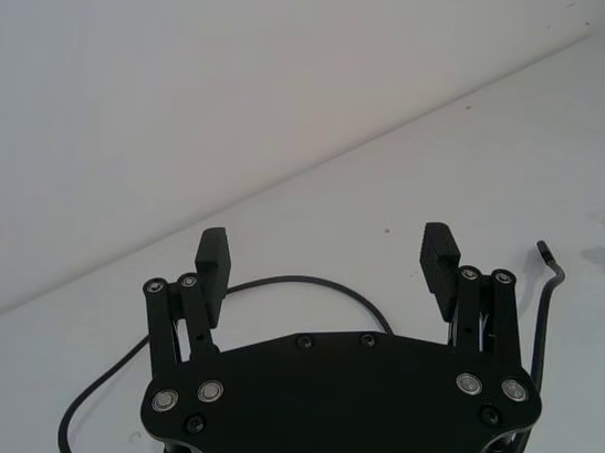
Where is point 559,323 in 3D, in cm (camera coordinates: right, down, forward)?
(17.3, 6.5, 29.0)

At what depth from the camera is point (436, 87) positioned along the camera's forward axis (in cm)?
60.2

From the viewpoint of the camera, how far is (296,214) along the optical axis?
46.7 centimetres

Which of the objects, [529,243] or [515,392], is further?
[529,243]

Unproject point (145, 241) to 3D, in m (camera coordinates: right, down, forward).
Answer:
(-0.161, 0.015, 0.450)

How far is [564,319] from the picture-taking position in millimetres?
291

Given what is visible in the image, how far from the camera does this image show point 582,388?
0.252 meters

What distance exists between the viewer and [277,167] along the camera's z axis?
512 millimetres

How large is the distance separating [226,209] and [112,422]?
25.1cm

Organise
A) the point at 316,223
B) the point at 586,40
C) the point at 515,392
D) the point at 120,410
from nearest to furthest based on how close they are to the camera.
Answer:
the point at 515,392 < the point at 120,410 < the point at 316,223 < the point at 586,40

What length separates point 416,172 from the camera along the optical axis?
493mm

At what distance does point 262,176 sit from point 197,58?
0.151m

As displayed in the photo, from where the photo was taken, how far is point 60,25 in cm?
32.5

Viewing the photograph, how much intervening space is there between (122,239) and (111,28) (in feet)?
0.641

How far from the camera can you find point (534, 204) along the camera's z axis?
1.301ft

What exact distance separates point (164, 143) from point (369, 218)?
21.3cm

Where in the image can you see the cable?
(292, 278)

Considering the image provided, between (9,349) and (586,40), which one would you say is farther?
(586,40)
